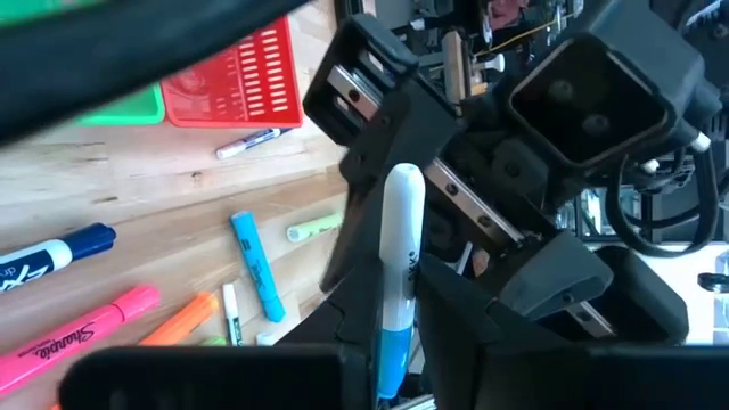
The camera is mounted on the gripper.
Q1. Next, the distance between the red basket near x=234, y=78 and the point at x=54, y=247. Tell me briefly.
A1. Around 221 mm, point to point.

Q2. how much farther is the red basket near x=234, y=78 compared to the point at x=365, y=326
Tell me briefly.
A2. 296 mm.

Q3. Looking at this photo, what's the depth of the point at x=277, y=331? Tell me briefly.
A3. 397 mm, roughly.

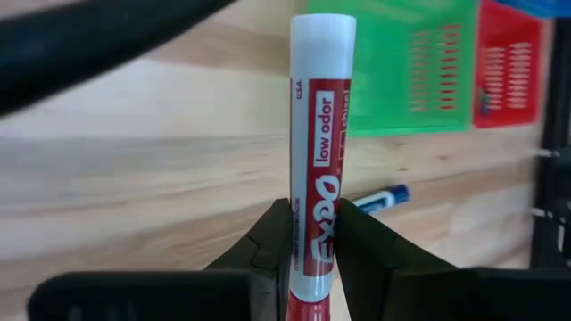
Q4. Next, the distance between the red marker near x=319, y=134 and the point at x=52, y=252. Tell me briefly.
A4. Around 159 mm, point to point.

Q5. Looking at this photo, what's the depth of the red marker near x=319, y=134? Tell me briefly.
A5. 80 mm, roughly.

